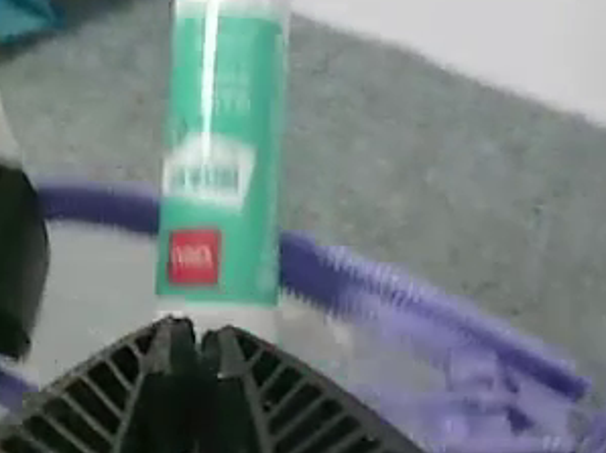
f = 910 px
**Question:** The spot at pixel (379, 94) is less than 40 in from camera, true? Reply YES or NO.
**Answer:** YES

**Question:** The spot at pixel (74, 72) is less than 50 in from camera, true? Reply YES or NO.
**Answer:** YES

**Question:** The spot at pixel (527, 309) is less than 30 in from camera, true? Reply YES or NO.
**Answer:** YES

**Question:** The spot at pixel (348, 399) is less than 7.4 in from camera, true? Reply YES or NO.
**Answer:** YES

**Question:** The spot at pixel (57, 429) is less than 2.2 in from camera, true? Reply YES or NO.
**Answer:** NO

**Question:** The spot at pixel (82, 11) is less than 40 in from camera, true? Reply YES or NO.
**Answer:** YES

